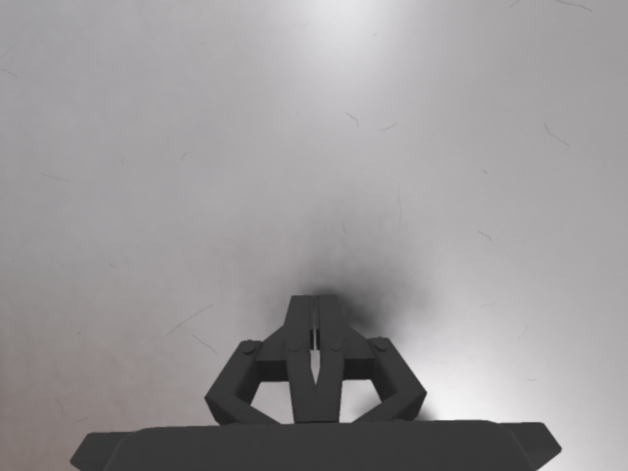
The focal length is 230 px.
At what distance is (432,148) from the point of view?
0.352 feet

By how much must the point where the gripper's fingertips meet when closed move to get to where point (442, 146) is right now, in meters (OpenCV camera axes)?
(0.058, -0.071, 0.003)

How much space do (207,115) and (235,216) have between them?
6.0 centimetres

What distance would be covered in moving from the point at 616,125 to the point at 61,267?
0.288 metres

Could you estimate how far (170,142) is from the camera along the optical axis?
5.25 inches

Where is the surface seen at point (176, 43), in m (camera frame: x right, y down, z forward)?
(-0.081, -0.113, 0.137)

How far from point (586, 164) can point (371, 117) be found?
3.56 inches

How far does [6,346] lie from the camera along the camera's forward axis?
14.6 cm

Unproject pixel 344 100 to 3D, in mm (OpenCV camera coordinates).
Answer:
(15, -67, 116)

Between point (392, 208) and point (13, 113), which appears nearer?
point (392, 208)

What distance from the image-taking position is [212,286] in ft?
0.404

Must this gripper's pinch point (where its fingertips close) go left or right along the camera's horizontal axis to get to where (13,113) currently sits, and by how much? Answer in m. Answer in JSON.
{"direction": "left", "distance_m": 0.203}

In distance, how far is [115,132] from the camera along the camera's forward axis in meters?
0.141

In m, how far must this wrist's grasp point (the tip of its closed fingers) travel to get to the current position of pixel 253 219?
0.053

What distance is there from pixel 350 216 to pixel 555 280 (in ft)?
0.287

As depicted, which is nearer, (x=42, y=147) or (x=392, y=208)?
(x=392, y=208)

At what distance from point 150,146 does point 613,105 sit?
0.221 meters

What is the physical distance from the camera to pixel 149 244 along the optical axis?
132 millimetres

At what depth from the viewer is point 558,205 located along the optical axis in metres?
0.097

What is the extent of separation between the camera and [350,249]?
111mm

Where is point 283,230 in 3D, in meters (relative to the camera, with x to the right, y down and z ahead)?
(-0.016, -0.003, 0.118)

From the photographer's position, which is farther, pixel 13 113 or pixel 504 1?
pixel 13 113

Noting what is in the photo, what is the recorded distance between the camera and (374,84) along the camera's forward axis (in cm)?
11.4

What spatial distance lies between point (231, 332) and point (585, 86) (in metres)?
0.193
